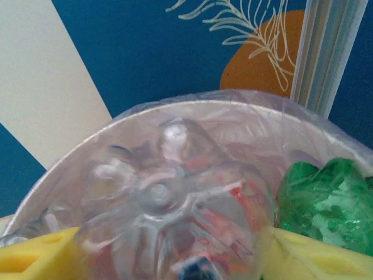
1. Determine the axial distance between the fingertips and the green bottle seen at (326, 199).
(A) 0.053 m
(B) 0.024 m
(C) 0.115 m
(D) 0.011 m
(B) 0.024 m
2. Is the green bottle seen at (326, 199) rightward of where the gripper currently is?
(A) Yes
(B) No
(A) Yes
